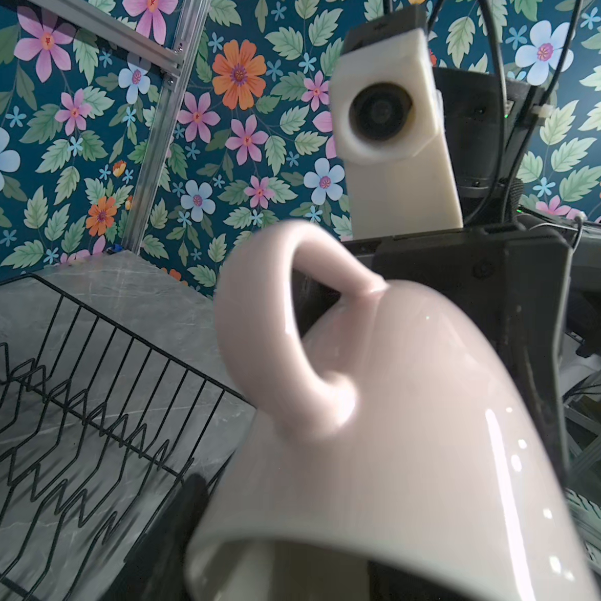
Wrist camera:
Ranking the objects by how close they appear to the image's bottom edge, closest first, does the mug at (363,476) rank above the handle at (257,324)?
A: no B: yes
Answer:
B
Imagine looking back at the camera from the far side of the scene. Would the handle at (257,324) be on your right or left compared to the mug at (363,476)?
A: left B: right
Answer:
B
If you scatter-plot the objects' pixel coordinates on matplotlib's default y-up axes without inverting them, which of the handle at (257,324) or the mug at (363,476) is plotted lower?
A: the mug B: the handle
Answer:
B
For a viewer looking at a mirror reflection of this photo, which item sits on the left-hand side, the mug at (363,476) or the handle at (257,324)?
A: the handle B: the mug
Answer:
B
